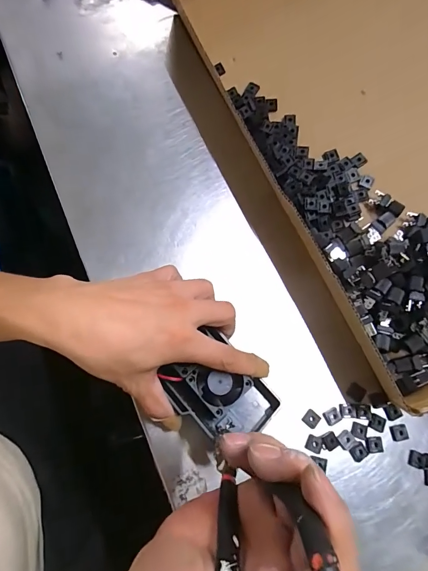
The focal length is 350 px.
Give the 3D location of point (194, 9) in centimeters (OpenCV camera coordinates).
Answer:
(-2.5, -35.0, 44.5)

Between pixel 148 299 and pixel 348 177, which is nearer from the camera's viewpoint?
pixel 148 299

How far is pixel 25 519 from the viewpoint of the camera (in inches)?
14.44

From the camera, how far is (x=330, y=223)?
35.5 cm

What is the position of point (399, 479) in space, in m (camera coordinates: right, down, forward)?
(0.163, 0.171, 0.309)

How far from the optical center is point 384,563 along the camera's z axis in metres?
0.288

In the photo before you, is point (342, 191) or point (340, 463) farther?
point (342, 191)

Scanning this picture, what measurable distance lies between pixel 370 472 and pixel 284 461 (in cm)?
19.6

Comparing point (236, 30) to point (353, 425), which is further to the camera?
point (236, 30)

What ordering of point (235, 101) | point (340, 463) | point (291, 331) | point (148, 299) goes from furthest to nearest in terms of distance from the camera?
point (235, 101), point (291, 331), point (340, 463), point (148, 299)

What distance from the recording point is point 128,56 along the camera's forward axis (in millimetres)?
404

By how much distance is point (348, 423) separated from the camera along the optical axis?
316mm

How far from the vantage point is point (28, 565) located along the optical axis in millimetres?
352

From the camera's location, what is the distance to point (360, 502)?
29.5 cm

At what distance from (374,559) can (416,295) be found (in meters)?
0.223

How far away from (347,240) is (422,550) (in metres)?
0.278

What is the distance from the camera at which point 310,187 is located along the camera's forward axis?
1.189ft

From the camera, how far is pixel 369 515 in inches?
11.59

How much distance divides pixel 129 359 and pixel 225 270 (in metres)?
0.159

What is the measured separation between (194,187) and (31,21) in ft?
0.987

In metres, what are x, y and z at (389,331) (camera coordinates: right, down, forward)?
(0.156, 0.040, 0.311)

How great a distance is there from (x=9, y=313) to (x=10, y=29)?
0.385 metres

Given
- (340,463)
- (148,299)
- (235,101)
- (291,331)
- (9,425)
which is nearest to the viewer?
(148,299)
